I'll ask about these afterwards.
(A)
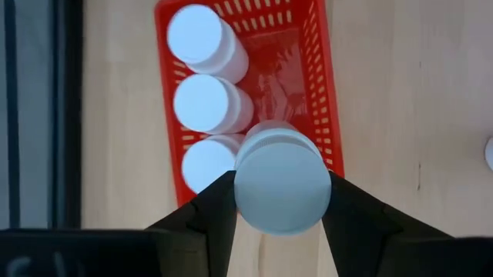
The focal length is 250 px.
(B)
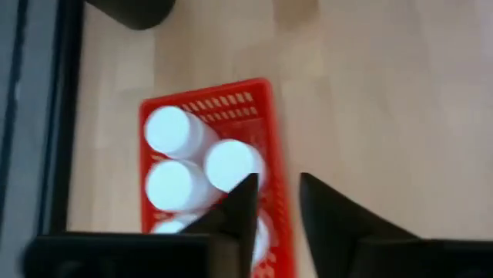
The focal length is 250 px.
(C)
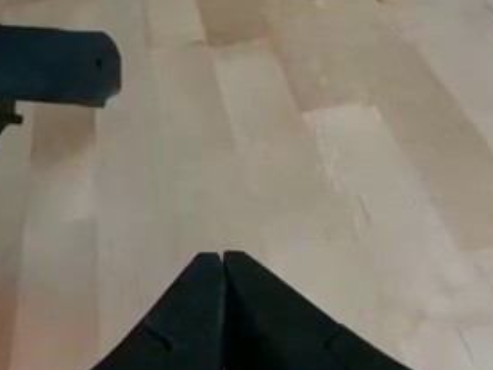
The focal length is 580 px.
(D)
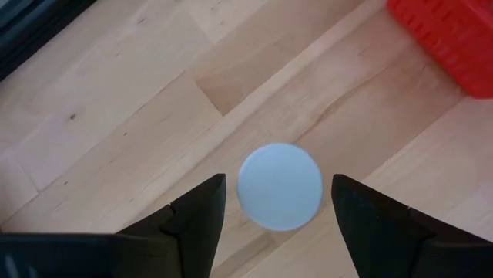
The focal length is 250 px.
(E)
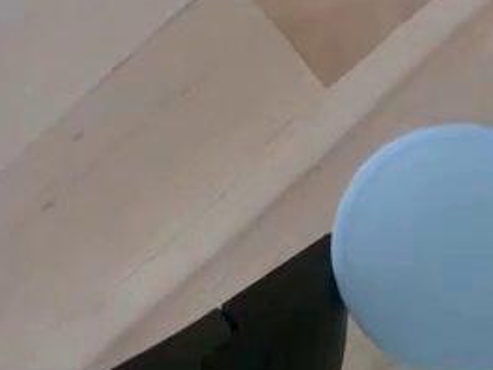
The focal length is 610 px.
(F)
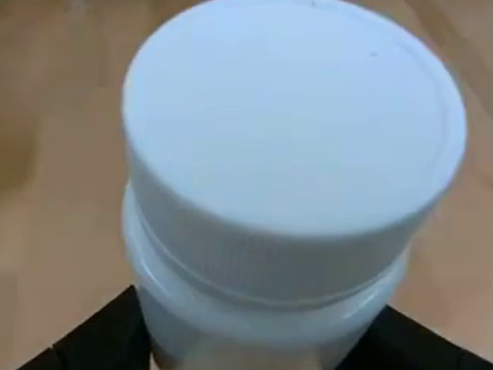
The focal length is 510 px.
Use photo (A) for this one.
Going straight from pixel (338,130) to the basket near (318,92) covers four centimetres.
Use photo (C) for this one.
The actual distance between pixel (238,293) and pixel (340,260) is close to twenty-three centimetres.
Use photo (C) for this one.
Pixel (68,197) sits thirty-six centimetres from the camera.
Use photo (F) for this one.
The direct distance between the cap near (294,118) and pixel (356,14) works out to two centimetres.
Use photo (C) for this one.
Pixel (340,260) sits thirty-one centimetres from the camera.
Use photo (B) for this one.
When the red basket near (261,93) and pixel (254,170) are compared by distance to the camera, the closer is pixel (254,170).
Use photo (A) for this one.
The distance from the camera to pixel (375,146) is twenty centimetres.
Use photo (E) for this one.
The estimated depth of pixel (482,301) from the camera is eight centimetres.
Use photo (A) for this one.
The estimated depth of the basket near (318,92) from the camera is eighteen centimetres.
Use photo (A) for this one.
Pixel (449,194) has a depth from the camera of nineteen centimetres.
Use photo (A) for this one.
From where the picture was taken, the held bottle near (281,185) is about nine centimetres away.
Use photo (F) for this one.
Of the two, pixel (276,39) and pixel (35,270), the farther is pixel (35,270).
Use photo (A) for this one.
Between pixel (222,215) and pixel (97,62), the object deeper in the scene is pixel (97,62).
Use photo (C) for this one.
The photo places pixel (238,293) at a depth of nine centimetres.
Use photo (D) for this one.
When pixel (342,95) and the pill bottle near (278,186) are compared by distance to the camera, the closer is the pill bottle near (278,186).
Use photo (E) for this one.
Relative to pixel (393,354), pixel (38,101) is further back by eleven centimetres.
